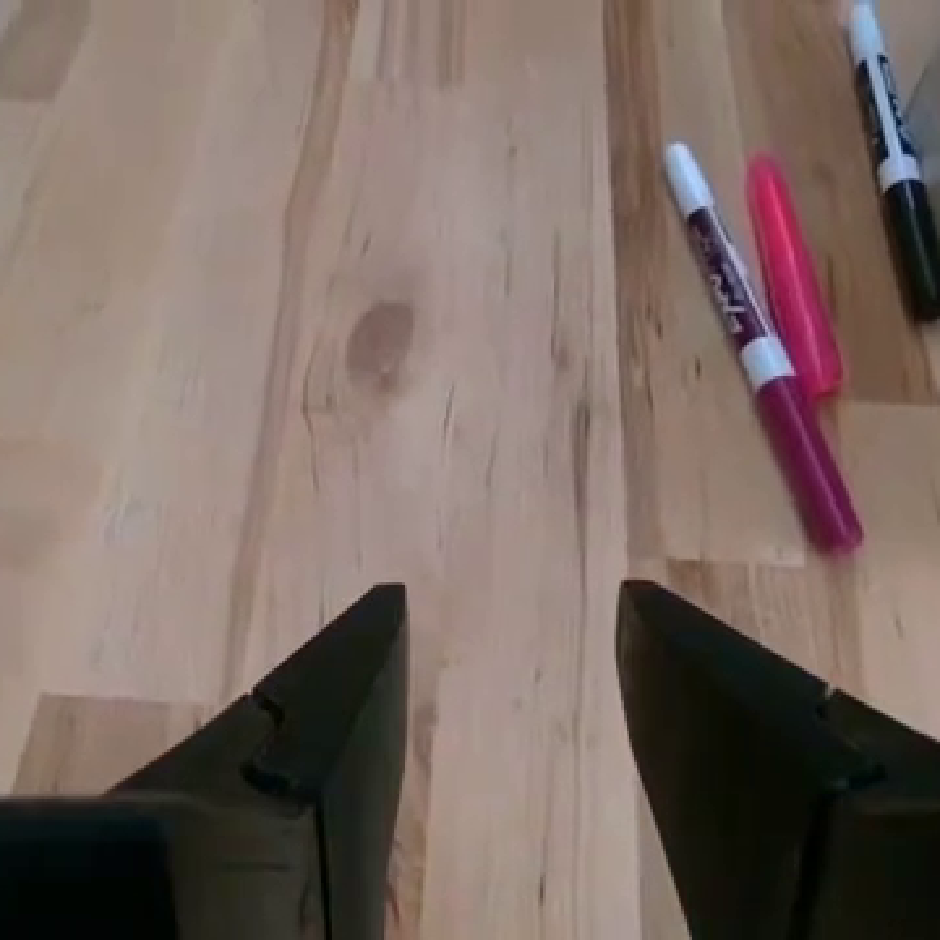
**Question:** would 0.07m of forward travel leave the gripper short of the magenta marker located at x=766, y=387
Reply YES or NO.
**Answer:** YES.

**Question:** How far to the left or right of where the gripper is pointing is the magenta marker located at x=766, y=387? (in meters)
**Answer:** right by 0.074

